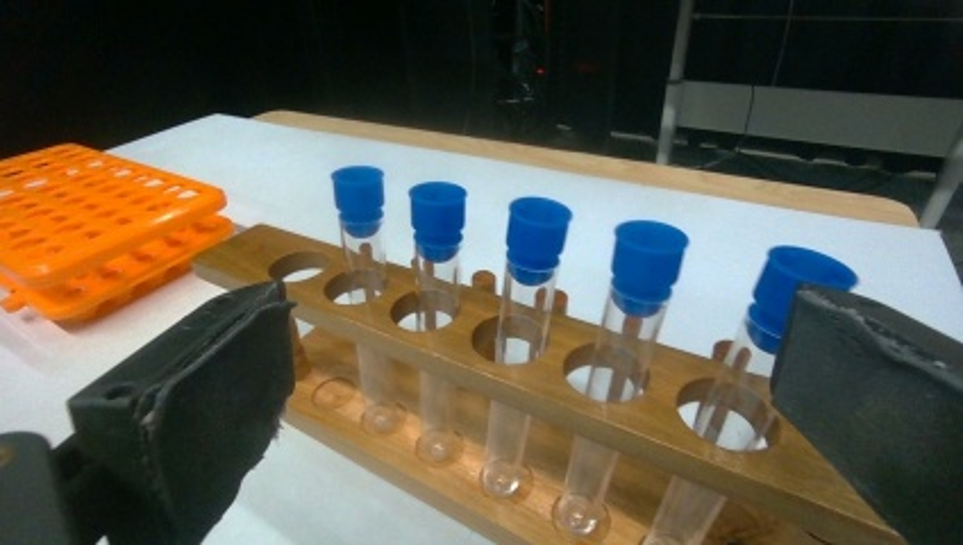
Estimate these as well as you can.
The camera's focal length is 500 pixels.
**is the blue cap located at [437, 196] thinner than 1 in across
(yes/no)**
Yes.

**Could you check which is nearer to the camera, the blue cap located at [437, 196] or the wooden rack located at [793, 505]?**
Should be the wooden rack.

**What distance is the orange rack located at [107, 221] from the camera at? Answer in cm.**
I'd say 31.9 cm.

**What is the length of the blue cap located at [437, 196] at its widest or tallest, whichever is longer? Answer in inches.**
Around 0.9 in long.

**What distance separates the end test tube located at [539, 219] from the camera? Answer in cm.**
I'd estimate 12.9 cm.

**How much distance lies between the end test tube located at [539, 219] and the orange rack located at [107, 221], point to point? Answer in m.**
About 0.320 m.

